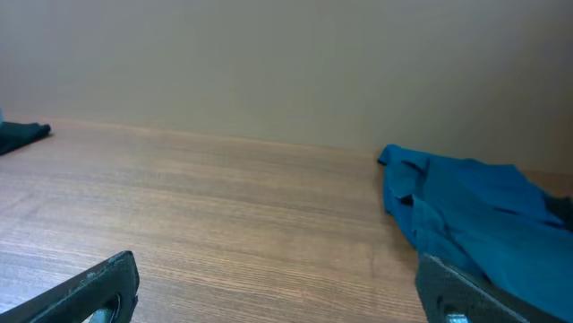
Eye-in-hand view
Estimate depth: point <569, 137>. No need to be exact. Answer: ~21 inches.
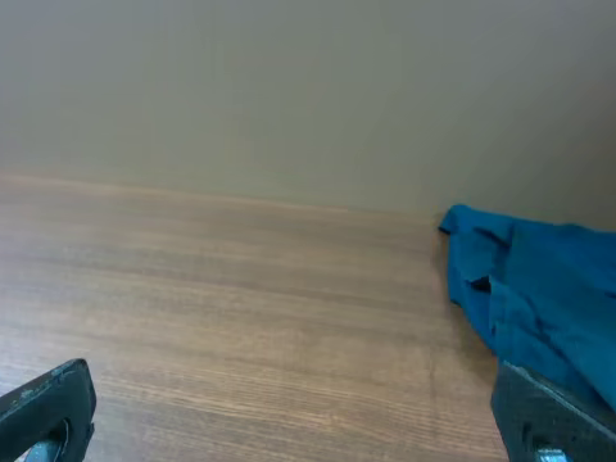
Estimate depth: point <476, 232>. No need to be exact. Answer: ~19 inches.
